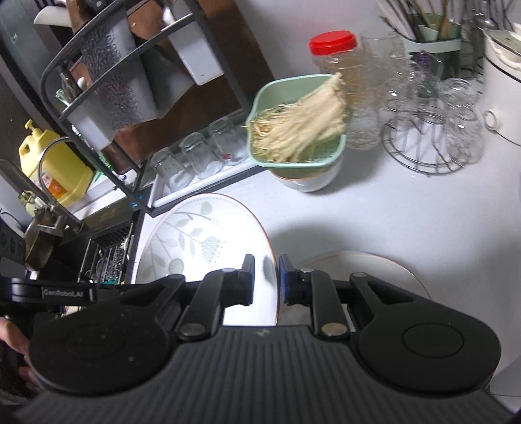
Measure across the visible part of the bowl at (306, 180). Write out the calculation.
True size ≈ 8.3 cm
Opposite edges: (280, 182), (339, 171)
Size in pixels = sqrt((339 - 280)^2 + (182 - 171)^2) = 60 px
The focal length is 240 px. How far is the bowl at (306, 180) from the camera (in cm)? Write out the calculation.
Depth = focal length * true size / size in pixels = 240 * 8.3 / 60 = 33.2 cm
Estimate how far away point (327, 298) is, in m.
0.07
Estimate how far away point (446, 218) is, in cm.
25.6
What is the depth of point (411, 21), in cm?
27.9
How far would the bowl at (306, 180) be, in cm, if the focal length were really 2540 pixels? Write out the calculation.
Depth = focal length * true size / size in pixels = 2540 * 8.3 / 60 = 351.4 cm
